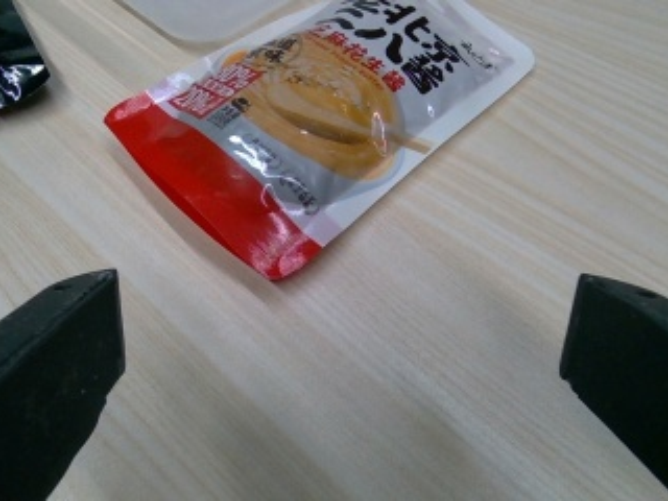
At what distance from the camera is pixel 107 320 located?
8.0 centimetres

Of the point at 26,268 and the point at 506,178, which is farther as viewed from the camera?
the point at 506,178

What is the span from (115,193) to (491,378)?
0.445ft

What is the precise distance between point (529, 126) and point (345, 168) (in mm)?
83

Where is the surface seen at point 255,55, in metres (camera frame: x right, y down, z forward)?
(-0.030, -0.074, 0.170)

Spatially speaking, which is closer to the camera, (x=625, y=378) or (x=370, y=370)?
(x=625, y=378)

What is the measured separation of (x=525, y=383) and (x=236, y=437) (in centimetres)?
8.3

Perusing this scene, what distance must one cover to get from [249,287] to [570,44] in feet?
0.609

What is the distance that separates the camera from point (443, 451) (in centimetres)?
12.2

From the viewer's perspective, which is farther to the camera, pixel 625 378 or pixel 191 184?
pixel 191 184

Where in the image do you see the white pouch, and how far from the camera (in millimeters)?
(324,115), 158 millimeters

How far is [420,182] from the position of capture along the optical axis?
167 mm

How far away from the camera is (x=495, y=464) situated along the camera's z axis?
123mm

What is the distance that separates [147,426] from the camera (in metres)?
0.117

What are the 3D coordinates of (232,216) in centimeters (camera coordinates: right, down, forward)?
(-3.2, -1.1, 14.0)

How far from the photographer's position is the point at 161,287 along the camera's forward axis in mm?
137

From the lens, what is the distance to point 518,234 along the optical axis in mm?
160

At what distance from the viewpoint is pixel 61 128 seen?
16.5 cm
